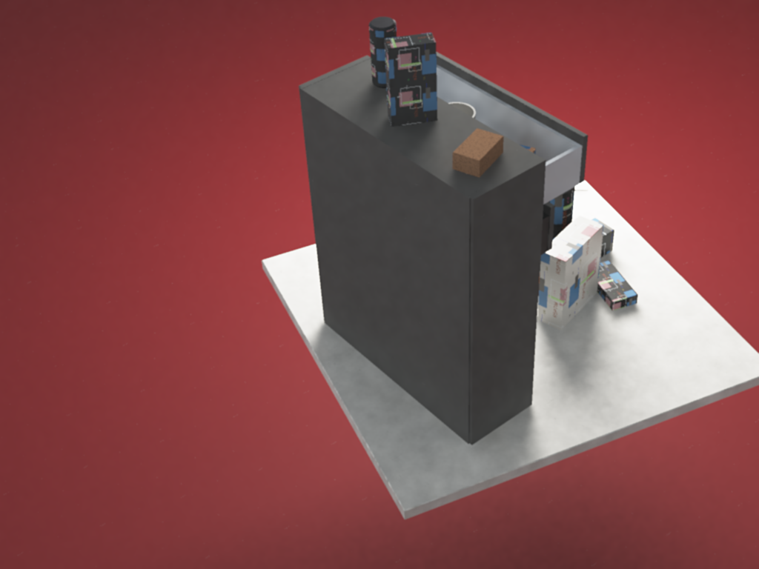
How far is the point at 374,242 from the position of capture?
2.37 meters

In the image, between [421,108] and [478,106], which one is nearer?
[421,108]

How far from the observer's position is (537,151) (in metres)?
2.29

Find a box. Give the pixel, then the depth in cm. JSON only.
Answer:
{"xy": [477, 152], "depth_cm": 205.7}

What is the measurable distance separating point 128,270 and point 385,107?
80.58 inches

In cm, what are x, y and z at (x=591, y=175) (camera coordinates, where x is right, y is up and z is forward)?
(80.4, 41.1, 437.2)

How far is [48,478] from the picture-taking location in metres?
3.36

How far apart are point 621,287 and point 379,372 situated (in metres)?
0.62

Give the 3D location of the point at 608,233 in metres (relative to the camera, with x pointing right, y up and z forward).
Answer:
(0.565, 0.127, 2.843)

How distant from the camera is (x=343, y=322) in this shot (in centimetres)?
265.9

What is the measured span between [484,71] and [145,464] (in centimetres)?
244.4

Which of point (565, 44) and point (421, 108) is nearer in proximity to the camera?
point (421, 108)

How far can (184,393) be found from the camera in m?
3.60

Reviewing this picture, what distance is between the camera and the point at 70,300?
3.96m

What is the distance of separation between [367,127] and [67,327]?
78.55 inches

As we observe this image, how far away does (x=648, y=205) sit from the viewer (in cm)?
421.6

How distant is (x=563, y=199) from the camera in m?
2.84

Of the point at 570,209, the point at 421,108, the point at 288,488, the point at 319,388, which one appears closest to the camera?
the point at 421,108
